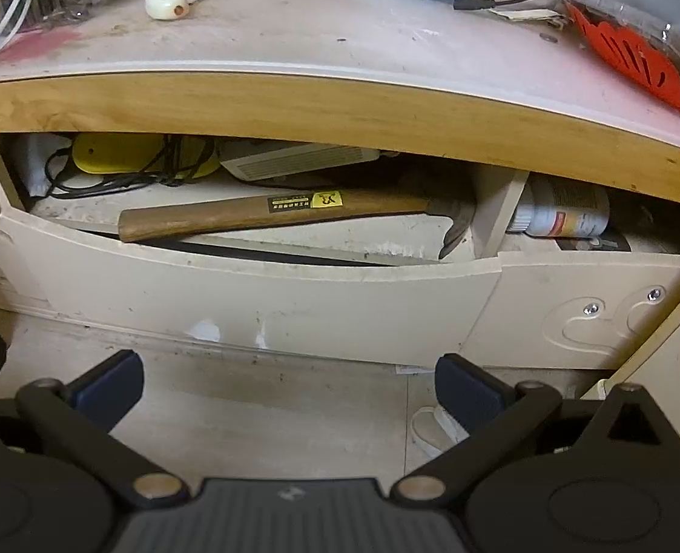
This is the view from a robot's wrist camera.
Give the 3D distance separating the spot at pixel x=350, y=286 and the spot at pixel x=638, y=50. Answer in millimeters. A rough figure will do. I'd say 310 mm.
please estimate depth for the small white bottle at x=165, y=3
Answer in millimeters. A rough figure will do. 294 mm from the camera.
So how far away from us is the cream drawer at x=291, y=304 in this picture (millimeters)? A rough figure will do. That's 401 mm.
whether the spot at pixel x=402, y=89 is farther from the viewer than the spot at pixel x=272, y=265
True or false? False.
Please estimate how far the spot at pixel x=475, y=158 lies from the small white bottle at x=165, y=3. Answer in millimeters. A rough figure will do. About 271 mm apart.
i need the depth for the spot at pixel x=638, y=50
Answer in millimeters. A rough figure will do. I'd estimate 255 mm.
